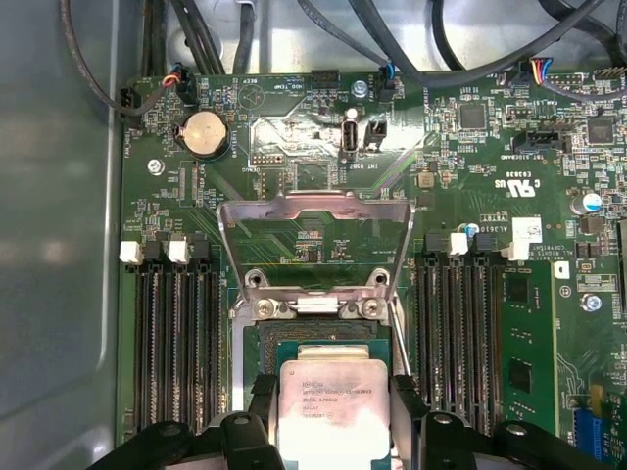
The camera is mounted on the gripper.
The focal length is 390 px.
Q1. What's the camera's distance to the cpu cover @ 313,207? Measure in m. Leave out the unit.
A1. 0.176

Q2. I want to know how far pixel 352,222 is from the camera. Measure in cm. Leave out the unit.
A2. 17.5

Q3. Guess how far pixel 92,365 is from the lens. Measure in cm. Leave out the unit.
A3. 15.9

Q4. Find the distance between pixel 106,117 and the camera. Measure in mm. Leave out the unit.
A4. 171

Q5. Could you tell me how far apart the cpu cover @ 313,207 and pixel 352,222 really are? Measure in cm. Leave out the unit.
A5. 1.9

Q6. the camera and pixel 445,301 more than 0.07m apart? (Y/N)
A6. Y.

